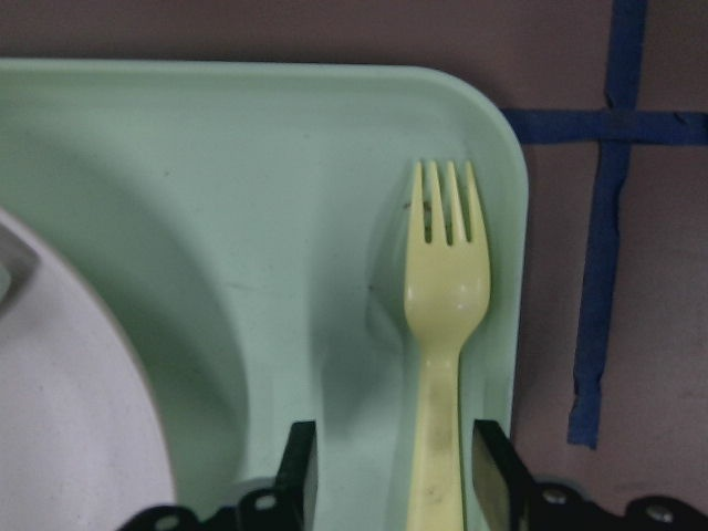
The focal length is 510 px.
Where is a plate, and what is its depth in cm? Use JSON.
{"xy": [227, 199], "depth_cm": 15.5}
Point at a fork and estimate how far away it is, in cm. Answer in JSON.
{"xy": [446, 295], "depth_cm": 15.1}
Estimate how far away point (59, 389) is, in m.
0.160
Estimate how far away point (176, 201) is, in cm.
15.5
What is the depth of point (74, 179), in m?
0.153
